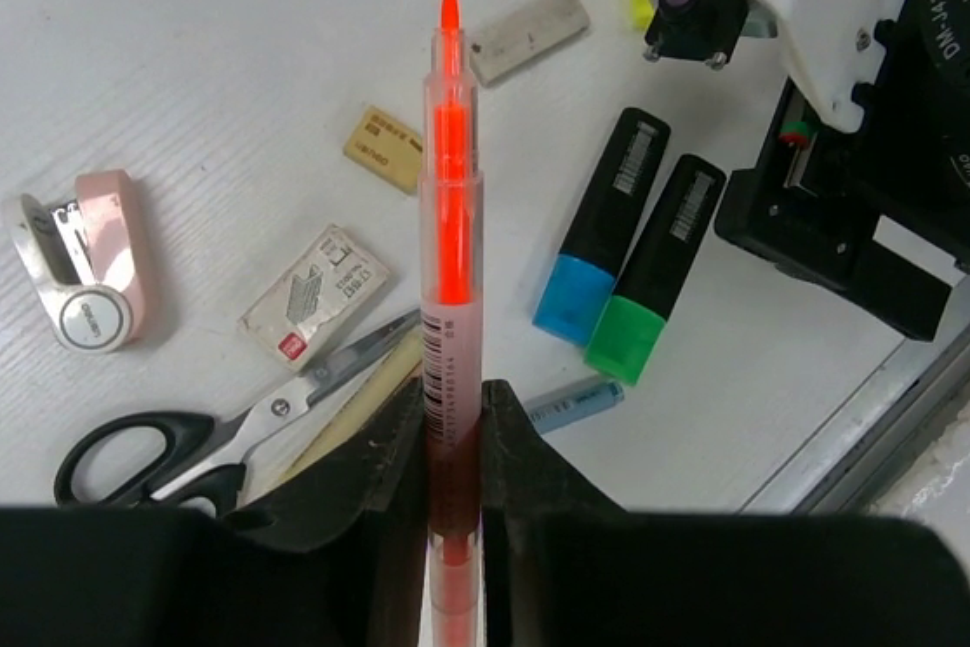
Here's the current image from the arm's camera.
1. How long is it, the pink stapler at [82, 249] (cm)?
5.7
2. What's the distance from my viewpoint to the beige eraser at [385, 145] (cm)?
27.2
